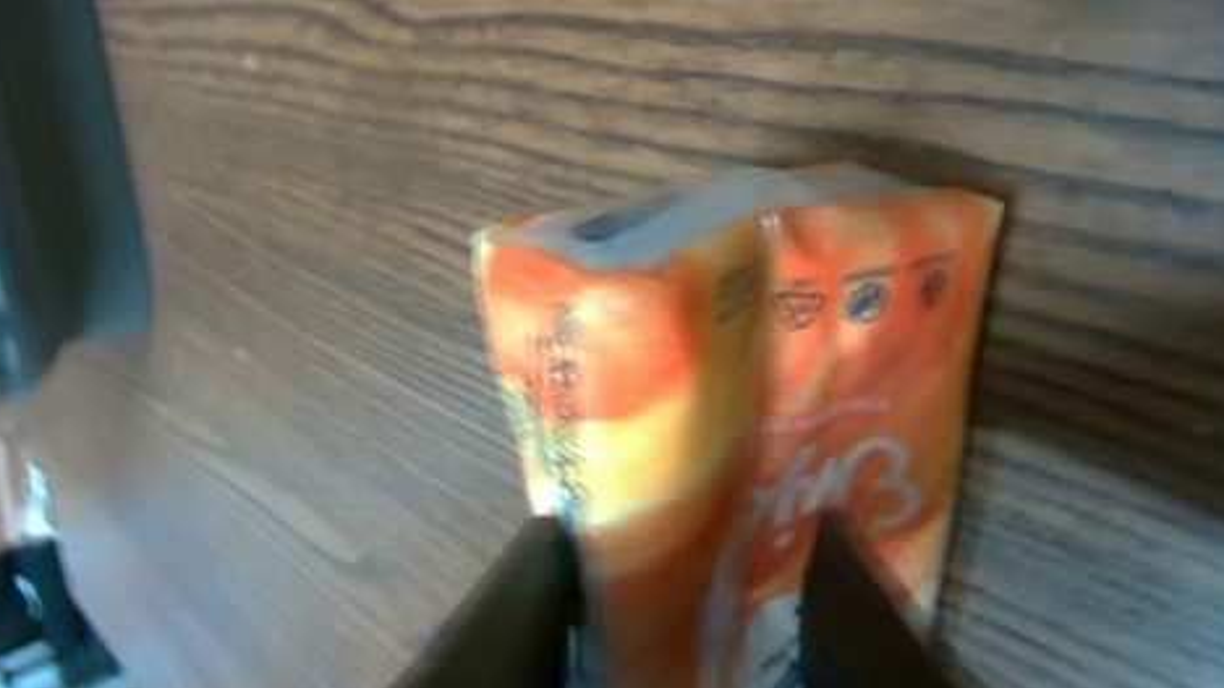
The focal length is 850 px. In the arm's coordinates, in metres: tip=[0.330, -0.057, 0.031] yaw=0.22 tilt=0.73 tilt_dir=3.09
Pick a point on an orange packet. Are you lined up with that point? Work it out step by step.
Orange packet: pixel (882, 244)
Where the gripper would land if lowered vertically: (663, 561)
Error right in the picture ≈ 0.014 m
Error up in the picture ≈ 0.036 m
Picture right, in the arm's axes = (cos(yaw), sin(yaw)) = (cos(0.22), sin(0.22)) = (0.976, 0.218)
Picture up, in the arm's axes = (-sin(yaw), cos(yaw)) = (-0.218, 0.976)
Move = error right × picture right + error up × picture up = 0.014 × (0.976, 0.218) + 0.036 × (-0.218, 0.976) = (0.006, 0.038) m
Target = tip + move = (0.330, -0.057) + (0.006, 0.038) = (0.336, -0.019) m
Distance to move = √(0.006² + 0.038²) = 0.038 m
Lined up (within 0.02 m)? 0.038 ≥ 0.02, so no
